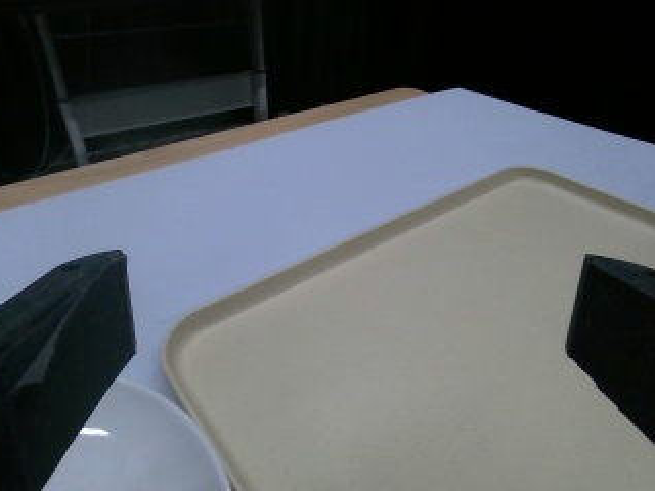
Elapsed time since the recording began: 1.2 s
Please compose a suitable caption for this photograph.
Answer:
A robotic gripper is positioned over a table bearing an empty tray and a dish.
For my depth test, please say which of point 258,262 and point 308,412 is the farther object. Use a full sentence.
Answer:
Comparing how far point 258,262 and point 308,412 are from the camera, the farther is point 258,262.
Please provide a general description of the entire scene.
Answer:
A shallow beige tray with rounded corners lies empty on a white surface, with part of a white, glossy round dish visible beside it. Two dark gripper fingers enter from the left and right sides of the view. Beyond the wood-coloured edge of the table, the background is very dark, with a pale metal-like frame visible at the upper left.
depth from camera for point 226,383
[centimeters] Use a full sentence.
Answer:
In this image, the depth of point 226,383 is roughly 23.5 cm.
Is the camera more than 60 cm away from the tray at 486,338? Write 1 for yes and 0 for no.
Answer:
0
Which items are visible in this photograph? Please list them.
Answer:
The visible items are a beige tray, part of a white round dish, a table with a white surface, two dark gripper fingers and a pale frame in the background.
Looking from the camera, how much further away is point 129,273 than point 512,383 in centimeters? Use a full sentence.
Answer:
The depth gap between point 512,383 and the farther point 129,273 is 7.0 cm.
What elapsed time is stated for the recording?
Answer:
1.2 seconds
